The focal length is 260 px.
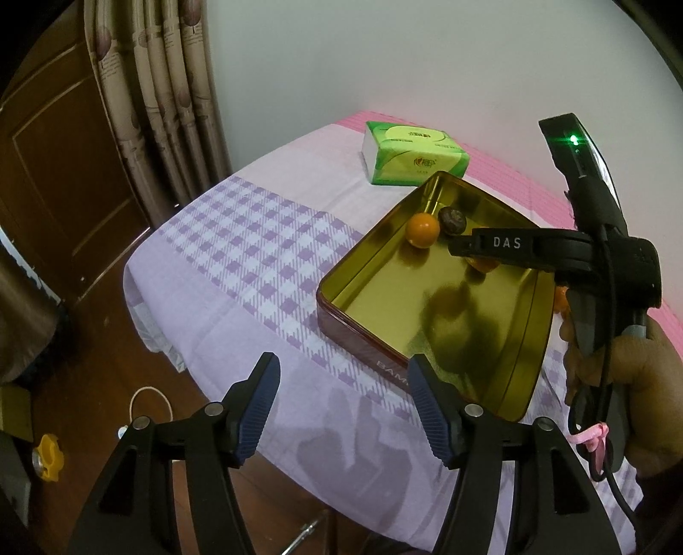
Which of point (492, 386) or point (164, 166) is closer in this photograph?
point (492, 386)

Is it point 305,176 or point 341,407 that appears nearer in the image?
point 341,407

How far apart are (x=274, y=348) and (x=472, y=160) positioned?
1.585 feet

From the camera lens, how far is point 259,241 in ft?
0.889

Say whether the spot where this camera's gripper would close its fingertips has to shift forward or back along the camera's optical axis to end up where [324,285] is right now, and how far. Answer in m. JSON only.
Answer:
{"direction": "forward", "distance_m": 0.061}

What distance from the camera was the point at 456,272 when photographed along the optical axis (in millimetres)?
262

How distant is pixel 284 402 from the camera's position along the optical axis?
0.185 metres

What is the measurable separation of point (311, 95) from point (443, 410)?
0.777 m

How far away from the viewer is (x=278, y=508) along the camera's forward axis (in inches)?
19.78

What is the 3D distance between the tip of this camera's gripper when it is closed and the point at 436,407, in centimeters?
6.2

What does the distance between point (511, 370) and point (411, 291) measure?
0.413 ft

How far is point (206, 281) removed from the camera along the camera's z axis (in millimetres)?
239

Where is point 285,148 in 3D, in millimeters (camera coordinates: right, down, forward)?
(-95, -237, 396)

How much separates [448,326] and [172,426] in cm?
22.5

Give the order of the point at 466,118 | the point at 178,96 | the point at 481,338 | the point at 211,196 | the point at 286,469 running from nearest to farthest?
the point at 286,469
the point at 481,338
the point at 211,196
the point at 466,118
the point at 178,96

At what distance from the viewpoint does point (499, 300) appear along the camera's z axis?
0.803ft

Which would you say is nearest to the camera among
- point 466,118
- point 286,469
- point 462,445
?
point 462,445

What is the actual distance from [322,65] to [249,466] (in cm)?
108.0

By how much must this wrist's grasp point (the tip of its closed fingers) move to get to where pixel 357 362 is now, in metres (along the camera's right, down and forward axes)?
(0.013, 0.025, 0.074)

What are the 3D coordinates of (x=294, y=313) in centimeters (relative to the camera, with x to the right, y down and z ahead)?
(-4.1, 2.2, 22.5)

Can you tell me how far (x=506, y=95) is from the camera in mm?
329

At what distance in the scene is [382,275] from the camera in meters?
0.255

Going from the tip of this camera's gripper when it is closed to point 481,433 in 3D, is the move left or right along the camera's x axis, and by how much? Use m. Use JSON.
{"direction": "right", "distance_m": 0.041}

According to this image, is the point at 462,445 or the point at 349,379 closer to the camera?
the point at 462,445

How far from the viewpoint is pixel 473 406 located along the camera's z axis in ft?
0.239

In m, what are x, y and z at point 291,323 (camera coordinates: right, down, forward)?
(-0.042, 0.030, 0.219)

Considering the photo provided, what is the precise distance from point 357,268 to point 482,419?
0.607 ft
